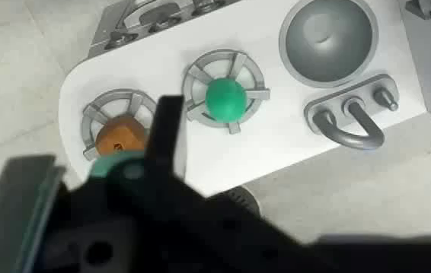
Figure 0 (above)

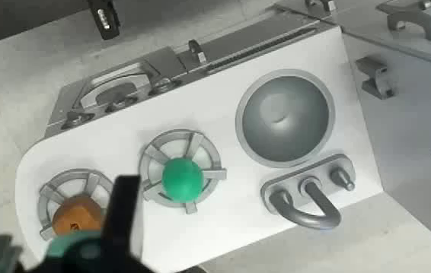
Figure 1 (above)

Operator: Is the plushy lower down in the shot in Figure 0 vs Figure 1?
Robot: no
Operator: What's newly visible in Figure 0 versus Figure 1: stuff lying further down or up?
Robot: down
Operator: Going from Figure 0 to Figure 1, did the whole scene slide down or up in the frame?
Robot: down
